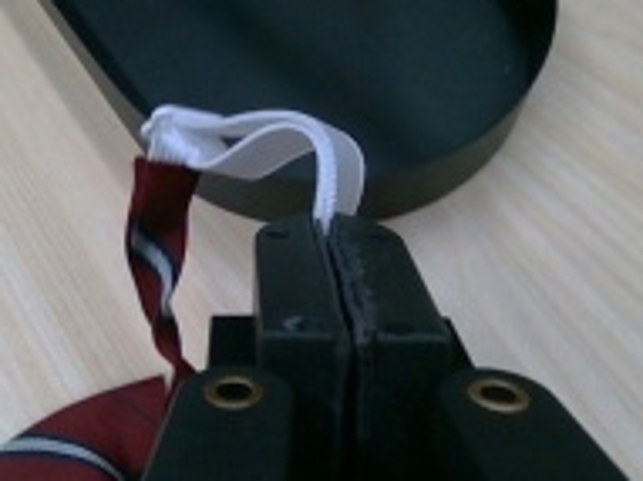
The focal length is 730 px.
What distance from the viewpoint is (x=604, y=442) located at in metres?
0.21

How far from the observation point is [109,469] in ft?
0.62

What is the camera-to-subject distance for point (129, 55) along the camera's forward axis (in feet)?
0.85

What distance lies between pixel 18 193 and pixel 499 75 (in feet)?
0.56

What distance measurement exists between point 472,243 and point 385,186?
38 millimetres

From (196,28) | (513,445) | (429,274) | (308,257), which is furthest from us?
(196,28)

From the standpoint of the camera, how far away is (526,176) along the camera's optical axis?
0.25 m

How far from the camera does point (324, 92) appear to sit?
0.26m

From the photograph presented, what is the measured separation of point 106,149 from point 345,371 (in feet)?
0.61

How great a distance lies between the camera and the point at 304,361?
0.253 feet

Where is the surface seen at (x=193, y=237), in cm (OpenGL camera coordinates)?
(-4.1, 0.1, -23.1)

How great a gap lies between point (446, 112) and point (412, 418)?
19.0cm

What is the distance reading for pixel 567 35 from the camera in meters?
0.28

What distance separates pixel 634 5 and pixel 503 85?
6.8 cm

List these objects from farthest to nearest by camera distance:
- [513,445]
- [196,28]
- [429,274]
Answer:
1. [196,28]
2. [429,274]
3. [513,445]

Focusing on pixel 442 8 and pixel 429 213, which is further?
pixel 442 8

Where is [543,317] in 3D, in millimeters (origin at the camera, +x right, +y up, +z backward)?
(65, -23, -226)

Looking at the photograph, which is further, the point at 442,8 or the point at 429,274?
the point at 442,8

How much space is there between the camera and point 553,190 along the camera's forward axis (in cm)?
24.6

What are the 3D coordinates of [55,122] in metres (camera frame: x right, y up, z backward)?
(-0.093, 0.041, -0.247)

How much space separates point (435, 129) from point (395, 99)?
0.02 meters

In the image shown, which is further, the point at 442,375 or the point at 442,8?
the point at 442,8

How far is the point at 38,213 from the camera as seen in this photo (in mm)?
231
